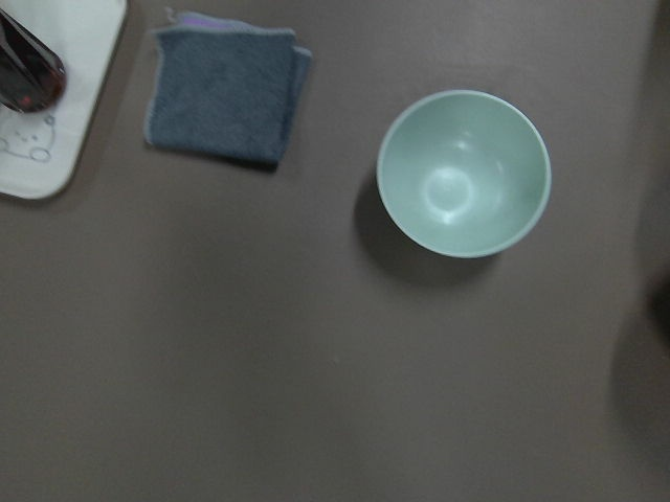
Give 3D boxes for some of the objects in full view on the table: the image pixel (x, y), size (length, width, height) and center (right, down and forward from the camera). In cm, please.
light green bowl: [461, 173]; [13.0, 12.8, 5.3]; [10.1, -6.0, 40.4] cm

